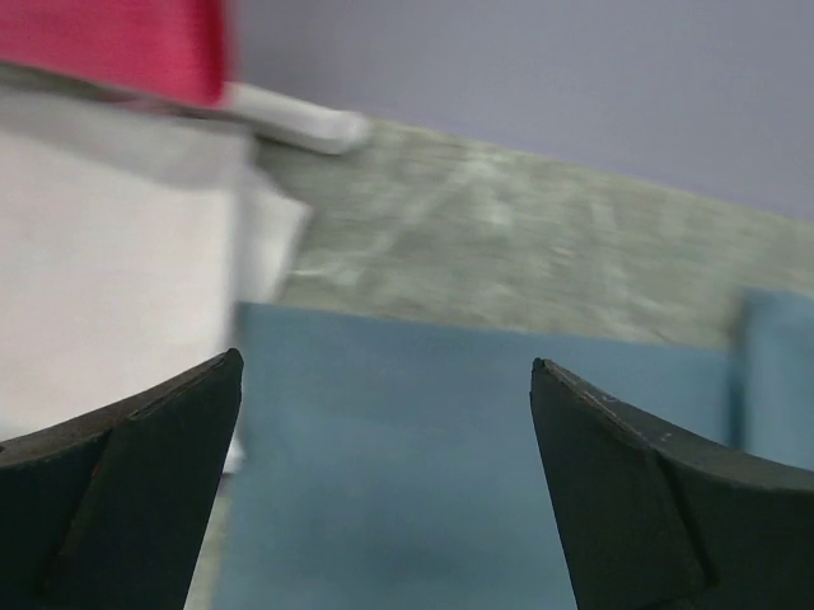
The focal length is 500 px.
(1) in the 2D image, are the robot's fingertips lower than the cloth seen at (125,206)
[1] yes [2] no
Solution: 1
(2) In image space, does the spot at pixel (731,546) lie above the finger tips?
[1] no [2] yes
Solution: 1
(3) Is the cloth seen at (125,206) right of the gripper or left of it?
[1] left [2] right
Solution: 1
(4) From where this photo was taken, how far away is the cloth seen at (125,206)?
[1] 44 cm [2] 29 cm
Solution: 2
